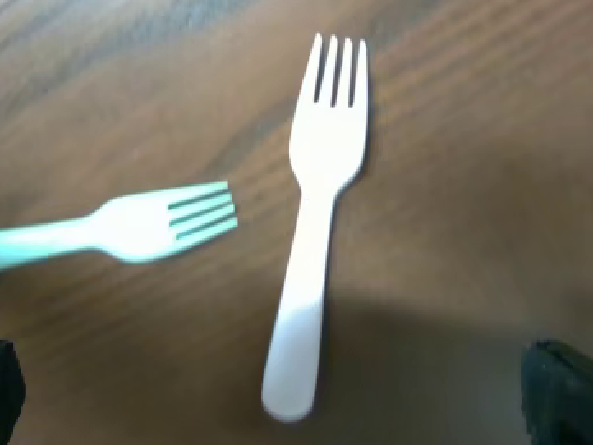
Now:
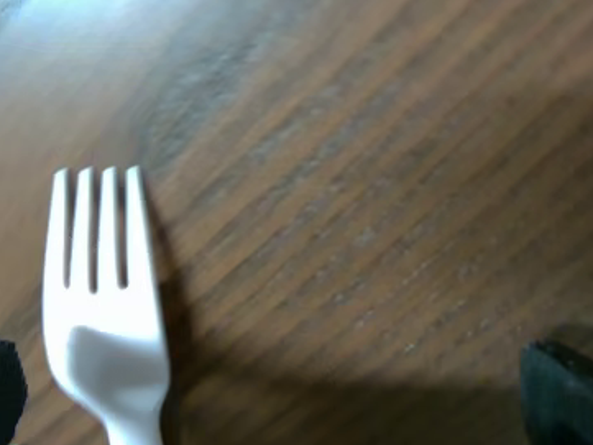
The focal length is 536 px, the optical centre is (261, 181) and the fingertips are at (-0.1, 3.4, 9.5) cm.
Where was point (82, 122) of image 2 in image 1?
[339, 11]
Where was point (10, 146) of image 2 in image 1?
[289, 16]
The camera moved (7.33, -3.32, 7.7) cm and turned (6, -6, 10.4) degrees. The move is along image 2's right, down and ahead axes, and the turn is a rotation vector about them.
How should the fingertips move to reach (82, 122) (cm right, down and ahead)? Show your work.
Same point in image 1: (339, 11)
Lens distortion: small
Without the rotation = (339, 11) rotated by (-6, 6, -10.4) degrees = (367, 52)
Disparity in x = 367 - 82 = 285 px
Pixels from centre = 367 - 261 = 106 px
Depth = (focal length * move right - pixels from centre * move ahead) / disparity = (536 * 7.33 - 106 * 7.7) / 285 = (3928.88 - 816.2) / 285 = 3112.68 / 285 = 10.9 cm
Right of the camera = (x - centre x) * depth / focal length = (82 - 261) * 10.9 / 536 = -3.6 cm
Down from the camera = (y - centre y) * depth / focal length = (122 - 181) * 10.9 / 536 = -1.2 cm
From the fingertips = (right, down, depth) - fingertips = (-3.6, -1.2, 10.9) - (-0.1, 3.4, 9.5) = (-3.5, -4.6, 1.4) cm
Between the fingers? no
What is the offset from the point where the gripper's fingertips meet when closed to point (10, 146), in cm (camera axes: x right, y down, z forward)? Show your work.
Same point in image 1: (289, 16)
Lens distortion: small
Without the rotation = (289, 16) rotated by (-6, 6, -10.4) degrees = (319, 67)
Disparity in x = 319 - 10 = 309 px
Pixels from centre = 319 - 261 = 58 px
Depth = (focal length * move right - pixels from centre * move ahead) / disparity = (536 * 7.33 - 58 * 7.7) / 309 = (3928.88 - 446.6) / 309 = 3482.28 / 309 = 11.3 cm
Right of the camera = (x - centre x) * depth / focal length = (10 - 261) * 11.3 / 536 = -5.3 cm
Down from the camera = (y - centre y) * depth / focal length = (146 - 181) * 11.3 / 536 = -0.7 cm
From the fingertips = (right, down, depth) - fingertips = (-5.3, -0.7, 11.3) - (-0.1, 3.4, 9.5) = (-5.2, -4.1, 1.8) cm
Between the fingers? no
